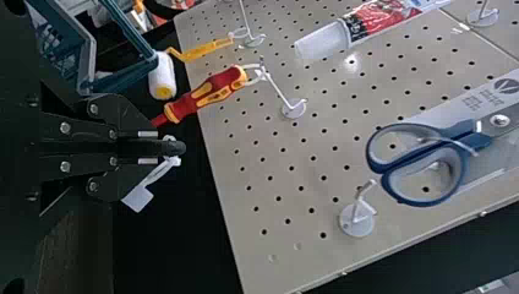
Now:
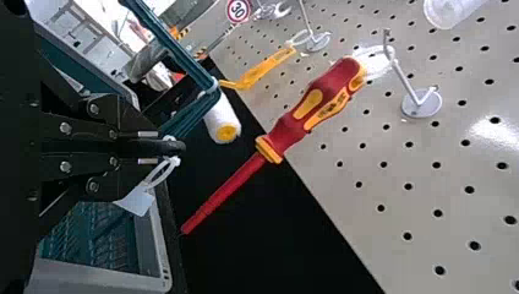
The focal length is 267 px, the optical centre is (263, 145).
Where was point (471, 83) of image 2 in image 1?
[325, 104]
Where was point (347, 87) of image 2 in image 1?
[229, 86]
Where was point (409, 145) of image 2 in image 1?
[275, 133]
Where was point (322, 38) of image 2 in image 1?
[258, 38]
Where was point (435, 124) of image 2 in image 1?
[294, 124]
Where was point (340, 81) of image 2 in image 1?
[226, 81]
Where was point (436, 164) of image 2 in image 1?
[284, 149]
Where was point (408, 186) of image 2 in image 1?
[263, 159]
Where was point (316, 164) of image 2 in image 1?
[217, 132]
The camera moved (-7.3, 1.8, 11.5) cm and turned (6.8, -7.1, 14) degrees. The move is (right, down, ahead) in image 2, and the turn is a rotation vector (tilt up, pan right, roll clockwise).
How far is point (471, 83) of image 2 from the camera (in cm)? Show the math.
Match in image 1: (325, 104)
Lens distortion: small
Without the rotation = (325, 104) rotated by (-6.8, 7.1, -14) degrees = (351, 117)
Parallax in x = 351 - 471 = -120 px
Pixels from centre = 351 - 263 = 88 px
Depth = (focal length * move right - pixels from centre * move ahead) / parallax = (267 * (-7.3) - 88 * 11.5) / (-120) = (-1949.1 - 1012) / (-120) = -2961.1 / (-120) = 24.7 cm
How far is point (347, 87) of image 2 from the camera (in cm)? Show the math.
Match in image 1: (229, 86)
Lens distortion: small
Without the rotation = (229, 86) rotated by (-6.8, 7.1, -14) degrees = (253, 124)
Parallax in x = 253 - 347 = -94 px
Pixels from centre = 253 - 263 = -10 px
Depth = (focal length * move right - pixels from centre * move ahead) / parallax = (267 * (-7.3) - (-10) * 11.5) / (-94) = (-1949.1 - (-115)) / (-94) = -1834.1 / (-94) = 19.5 cm
